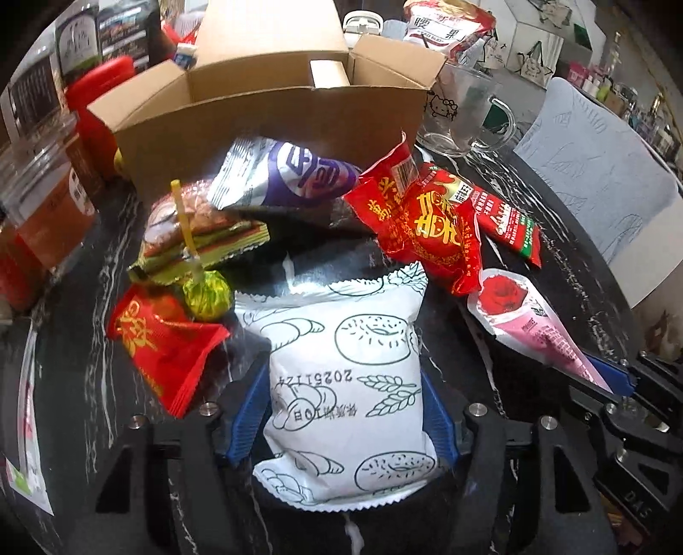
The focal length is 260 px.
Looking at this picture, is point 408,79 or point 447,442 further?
point 408,79

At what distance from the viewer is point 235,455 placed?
60mm

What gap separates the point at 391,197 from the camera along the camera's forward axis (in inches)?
5.52

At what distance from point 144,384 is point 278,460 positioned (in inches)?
3.66

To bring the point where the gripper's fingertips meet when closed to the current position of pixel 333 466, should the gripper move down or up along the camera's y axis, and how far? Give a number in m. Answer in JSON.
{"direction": "down", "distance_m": 0.024}

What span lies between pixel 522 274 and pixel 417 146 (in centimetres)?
18.6

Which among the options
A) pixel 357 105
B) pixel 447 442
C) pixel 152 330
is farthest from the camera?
pixel 357 105

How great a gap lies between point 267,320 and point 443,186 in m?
0.188

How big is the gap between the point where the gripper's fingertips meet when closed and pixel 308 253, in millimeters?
68

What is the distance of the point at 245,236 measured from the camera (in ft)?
0.422

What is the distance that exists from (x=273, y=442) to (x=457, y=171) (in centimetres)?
28.1

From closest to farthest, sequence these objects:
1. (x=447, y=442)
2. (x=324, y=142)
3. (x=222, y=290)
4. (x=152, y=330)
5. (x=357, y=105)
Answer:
(x=447, y=442) → (x=152, y=330) → (x=222, y=290) → (x=357, y=105) → (x=324, y=142)

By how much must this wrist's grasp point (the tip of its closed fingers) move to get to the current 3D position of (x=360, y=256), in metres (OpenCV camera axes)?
(0.013, -0.055, 0.034)

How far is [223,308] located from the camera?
0.402ft

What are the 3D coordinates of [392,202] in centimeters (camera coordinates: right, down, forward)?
(2.9, -4.8, 14.0)

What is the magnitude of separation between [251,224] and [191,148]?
0.083m

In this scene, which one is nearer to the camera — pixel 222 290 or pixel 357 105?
pixel 222 290

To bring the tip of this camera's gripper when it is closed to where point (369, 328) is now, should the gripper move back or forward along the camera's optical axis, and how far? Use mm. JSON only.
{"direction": "back", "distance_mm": 42}

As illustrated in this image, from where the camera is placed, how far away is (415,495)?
9.1 centimetres

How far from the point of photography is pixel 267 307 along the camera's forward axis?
10.1 cm

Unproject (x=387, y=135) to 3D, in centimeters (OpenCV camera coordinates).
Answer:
(3.6, -11.6, 17.3)

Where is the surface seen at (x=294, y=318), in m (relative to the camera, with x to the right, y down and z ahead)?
(-0.016, 0.010, 0.092)

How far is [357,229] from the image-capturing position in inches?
6.77

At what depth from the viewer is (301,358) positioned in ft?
0.272

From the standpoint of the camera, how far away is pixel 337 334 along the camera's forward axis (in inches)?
3.42

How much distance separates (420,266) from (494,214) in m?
0.123

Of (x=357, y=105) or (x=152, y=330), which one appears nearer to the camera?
(x=152, y=330)
